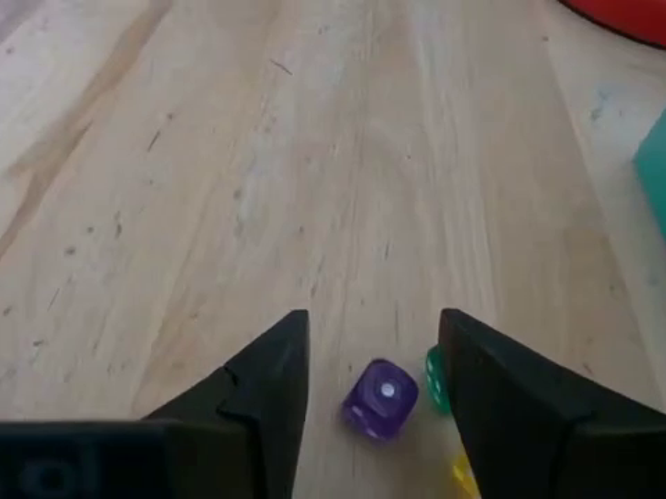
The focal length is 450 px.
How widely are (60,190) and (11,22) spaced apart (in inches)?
3.51

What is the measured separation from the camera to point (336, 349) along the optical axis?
0.12 m

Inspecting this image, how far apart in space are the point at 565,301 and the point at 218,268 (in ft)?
0.35

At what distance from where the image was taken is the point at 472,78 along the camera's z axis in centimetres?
19.8

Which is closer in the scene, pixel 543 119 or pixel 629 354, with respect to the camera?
pixel 629 354

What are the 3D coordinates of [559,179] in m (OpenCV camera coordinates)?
(0.086, -0.026, 0.170)

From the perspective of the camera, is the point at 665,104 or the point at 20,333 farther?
the point at 665,104

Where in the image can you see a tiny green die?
(434,377)

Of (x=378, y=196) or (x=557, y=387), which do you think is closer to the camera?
(x=557, y=387)

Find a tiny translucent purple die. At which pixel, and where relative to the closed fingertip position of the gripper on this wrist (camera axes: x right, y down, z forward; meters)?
(382, 397), offset (0.002, 0.015, -0.006)

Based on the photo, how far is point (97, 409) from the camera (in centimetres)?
10.1

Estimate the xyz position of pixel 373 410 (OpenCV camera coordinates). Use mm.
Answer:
(9, 37, 102)

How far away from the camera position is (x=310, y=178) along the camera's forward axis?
0.492 ft

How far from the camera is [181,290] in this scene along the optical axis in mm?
120

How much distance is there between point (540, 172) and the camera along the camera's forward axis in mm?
170

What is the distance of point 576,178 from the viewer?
0.17 metres

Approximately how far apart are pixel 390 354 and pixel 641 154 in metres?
0.14

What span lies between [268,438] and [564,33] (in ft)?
0.84

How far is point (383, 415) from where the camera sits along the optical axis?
0.333ft
